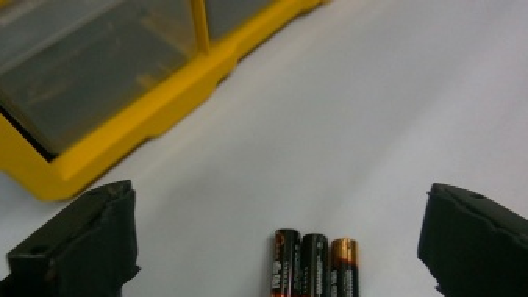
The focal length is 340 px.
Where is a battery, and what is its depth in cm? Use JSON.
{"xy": [344, 254], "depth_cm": 17.5}
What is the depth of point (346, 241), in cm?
17.8
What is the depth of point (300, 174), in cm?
21.1
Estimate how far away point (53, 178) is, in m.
0.179
